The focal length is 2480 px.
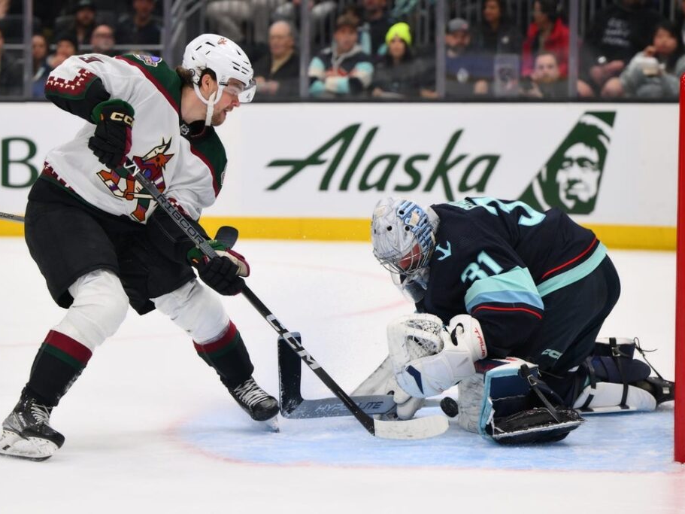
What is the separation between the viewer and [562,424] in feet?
18.2

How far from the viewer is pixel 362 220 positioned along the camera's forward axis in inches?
587

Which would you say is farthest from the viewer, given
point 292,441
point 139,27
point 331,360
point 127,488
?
point 139,27

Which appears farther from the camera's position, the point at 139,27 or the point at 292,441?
the point at 139,27

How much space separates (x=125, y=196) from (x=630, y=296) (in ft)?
17.1

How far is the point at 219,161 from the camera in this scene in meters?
6.37

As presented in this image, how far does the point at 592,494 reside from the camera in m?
4.85

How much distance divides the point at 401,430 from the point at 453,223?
51 cm

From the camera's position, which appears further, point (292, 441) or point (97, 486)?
point (292, 441)

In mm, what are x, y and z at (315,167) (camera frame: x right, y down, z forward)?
(-165, -544, 15054)

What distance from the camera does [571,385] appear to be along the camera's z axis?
636 centimetres

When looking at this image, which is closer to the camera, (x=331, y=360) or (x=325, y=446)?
(x=325, y=446)

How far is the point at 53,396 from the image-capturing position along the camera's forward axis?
546 cm

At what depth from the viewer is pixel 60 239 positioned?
18.8 ft

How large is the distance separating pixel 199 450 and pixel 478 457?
0.64 m

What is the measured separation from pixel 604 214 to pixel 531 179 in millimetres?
535

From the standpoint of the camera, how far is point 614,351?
6701 millimetres

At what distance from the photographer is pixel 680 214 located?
5.26 meters

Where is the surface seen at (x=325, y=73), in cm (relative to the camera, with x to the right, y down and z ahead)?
(-11, -114, 1541)

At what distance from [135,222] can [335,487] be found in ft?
4.83

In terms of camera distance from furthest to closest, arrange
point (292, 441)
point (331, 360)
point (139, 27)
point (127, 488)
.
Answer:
point (139, 27) → point (331, 360) → point (292, 441) → point (127, 488)

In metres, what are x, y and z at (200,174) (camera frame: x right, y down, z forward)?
(-0.36, -0.21, 6.32)

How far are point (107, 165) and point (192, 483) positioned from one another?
3.46ft
